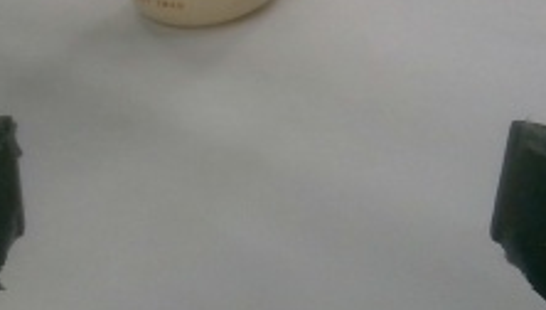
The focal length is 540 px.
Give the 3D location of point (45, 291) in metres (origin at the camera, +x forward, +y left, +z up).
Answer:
(0.192, 0.084, -0.050)

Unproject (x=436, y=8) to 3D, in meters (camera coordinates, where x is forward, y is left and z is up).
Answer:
(0.317, -0.094, 0.085)

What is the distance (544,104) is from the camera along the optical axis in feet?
0.82

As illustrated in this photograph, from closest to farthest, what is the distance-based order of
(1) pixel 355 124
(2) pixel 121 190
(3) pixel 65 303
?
(3) pixel 65 303, (2) pixel 121 190, (1) pixel 355 124

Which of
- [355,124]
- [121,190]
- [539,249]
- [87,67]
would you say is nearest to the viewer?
[539,249]

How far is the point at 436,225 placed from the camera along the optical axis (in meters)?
0.21

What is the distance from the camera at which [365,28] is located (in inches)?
12.12

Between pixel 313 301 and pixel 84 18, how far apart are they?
0.831 ft

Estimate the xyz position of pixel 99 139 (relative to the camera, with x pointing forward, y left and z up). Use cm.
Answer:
(25.2, 8.4, 0.7)

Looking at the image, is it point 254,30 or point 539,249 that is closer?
point 539,249

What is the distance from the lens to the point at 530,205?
0.09 metres

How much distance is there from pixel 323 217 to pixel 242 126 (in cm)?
6.4

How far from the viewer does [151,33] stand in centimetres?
32.2

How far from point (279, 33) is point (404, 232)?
151mm

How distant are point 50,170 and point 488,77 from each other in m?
0.21

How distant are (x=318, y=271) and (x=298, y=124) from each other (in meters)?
0.08

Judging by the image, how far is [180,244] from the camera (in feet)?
0.67

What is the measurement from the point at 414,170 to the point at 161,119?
0.12 m

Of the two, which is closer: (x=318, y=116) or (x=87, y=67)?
(x=318, y=116)

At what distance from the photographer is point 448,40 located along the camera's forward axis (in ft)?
0.96

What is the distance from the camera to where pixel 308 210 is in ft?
0.70

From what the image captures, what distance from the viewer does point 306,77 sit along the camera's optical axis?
27.7 cm

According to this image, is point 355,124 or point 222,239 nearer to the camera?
point 222,239
